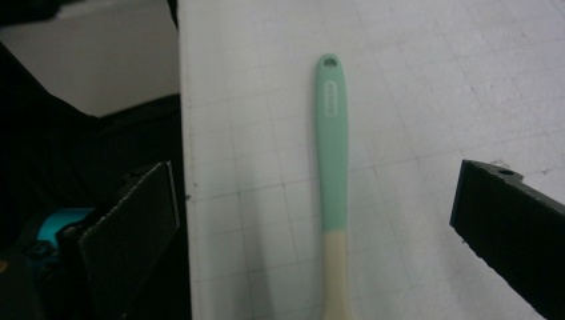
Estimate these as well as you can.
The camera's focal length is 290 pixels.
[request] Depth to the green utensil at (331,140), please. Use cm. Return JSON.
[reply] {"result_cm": 15.4}
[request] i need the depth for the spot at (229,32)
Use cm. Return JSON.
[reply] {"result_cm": 19.7}
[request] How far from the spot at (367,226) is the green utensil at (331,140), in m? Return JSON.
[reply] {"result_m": 0.047}
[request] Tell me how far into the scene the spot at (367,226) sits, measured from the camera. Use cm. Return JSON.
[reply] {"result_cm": 14.0}
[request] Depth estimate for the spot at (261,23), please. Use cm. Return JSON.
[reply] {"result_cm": 19.9}
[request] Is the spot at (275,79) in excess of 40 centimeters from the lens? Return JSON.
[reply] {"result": false}
